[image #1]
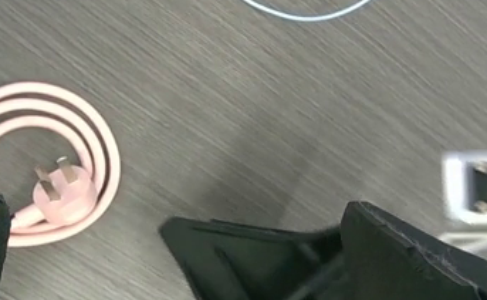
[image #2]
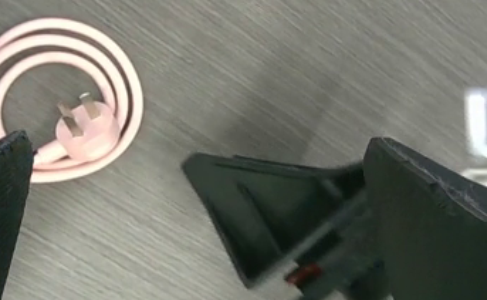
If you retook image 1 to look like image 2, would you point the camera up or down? down
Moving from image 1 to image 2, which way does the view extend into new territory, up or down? down
